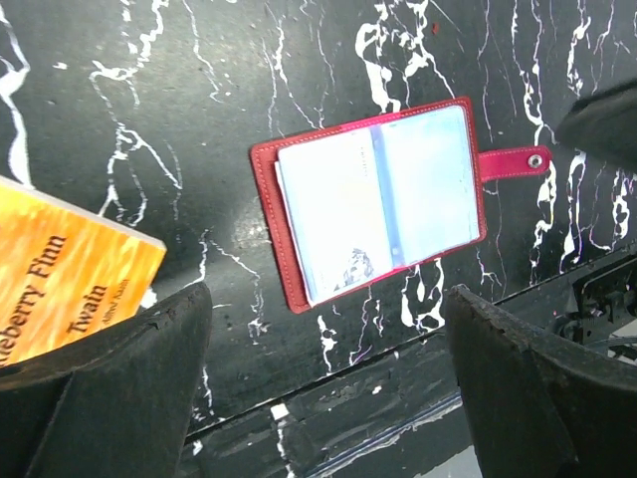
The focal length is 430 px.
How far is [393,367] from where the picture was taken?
0.317 meters

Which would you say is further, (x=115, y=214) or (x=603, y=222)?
(x=603, y=222)

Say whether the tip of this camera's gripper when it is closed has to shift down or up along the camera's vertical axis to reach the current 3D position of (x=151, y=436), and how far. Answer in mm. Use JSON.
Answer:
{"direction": "down", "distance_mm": 27}

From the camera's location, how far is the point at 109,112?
21.0 cm

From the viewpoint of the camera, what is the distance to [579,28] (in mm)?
331

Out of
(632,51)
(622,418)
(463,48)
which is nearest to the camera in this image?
(622,418)

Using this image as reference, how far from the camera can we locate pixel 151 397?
10.1 centimetres

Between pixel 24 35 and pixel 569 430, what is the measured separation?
0.242 meters

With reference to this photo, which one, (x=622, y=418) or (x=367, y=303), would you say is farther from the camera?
(x=367, y=303)

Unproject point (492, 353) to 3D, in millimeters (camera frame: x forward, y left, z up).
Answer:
(104, -43, -28)

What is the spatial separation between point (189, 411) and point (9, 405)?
0.248ft

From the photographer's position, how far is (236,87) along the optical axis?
0.762ft

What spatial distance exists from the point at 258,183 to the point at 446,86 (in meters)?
0.147

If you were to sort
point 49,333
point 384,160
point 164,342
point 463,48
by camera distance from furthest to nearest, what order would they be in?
point 463,48 > point 384,160 > point 49,333 > point 164,342

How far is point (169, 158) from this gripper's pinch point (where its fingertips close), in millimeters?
126

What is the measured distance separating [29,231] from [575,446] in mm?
207

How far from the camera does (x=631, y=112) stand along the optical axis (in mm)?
164

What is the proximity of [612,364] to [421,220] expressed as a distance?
8.33 inches

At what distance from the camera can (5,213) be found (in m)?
0.182

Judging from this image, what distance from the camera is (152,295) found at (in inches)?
9.09

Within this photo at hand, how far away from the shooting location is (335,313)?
28.4 cm

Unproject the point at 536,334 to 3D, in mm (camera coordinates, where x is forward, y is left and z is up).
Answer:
(97, -51, -22)

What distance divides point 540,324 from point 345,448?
0.209 m

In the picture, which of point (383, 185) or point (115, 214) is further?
point (383, 185)

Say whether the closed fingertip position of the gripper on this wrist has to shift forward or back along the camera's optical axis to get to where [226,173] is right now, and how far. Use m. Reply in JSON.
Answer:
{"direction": "forward", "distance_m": 0.089}

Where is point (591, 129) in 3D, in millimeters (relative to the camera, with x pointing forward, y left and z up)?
(174, -114, 45)

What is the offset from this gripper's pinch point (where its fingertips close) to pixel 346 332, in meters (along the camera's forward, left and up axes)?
(0.141, -0.017, -0.044)
